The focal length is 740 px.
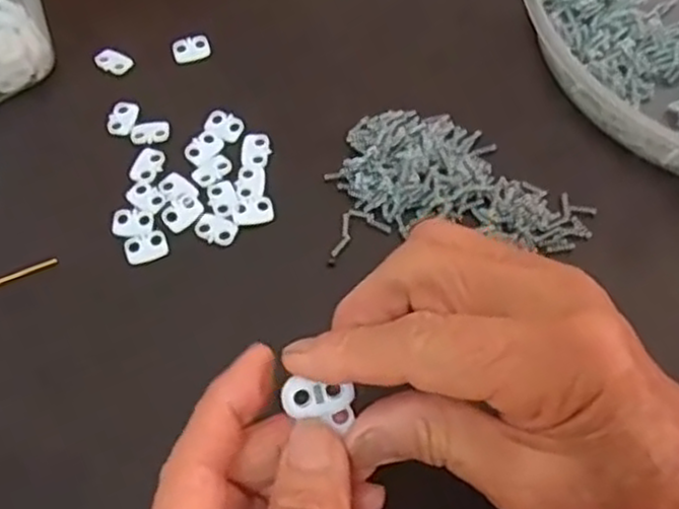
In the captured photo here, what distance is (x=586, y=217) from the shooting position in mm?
336

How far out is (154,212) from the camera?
33.6 cm

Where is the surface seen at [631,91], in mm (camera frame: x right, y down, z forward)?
(137, -77, 363)

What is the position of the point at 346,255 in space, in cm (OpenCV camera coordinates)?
(0.3, 0.0, 32.8)

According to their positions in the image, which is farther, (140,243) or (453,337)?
(140,243)

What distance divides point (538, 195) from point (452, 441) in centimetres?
15.7

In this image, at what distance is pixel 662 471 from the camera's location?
7.62 inches

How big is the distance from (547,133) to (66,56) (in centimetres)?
24.6

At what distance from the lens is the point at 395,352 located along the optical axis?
0.668 ft

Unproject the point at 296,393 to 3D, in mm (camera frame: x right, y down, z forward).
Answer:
(-13, 43, 229)

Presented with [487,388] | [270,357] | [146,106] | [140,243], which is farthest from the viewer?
[146,106]

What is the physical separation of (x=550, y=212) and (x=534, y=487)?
163mm

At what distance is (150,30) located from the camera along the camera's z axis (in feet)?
1.279

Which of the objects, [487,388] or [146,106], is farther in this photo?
[146,106]

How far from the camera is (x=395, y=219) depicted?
13.18 inches

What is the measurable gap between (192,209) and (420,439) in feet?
0.545

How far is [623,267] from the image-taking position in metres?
0.329

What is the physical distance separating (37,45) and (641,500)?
0.329m

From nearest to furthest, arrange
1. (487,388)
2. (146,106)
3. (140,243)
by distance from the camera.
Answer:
(487,388) < (140,243) < (146,106)

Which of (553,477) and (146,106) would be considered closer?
(553,477)

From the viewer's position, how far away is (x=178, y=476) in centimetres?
20.3

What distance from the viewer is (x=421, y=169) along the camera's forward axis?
0.340m
